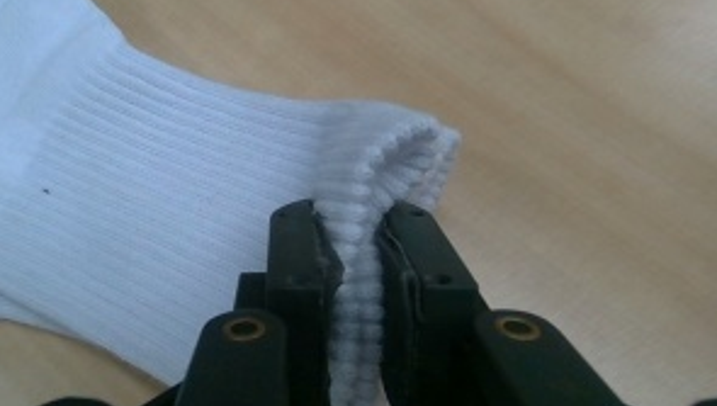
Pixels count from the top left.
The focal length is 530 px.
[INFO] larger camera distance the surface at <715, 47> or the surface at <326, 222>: the surface at <715, 47>
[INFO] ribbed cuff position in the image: <370, 166>
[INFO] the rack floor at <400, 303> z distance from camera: not in the image
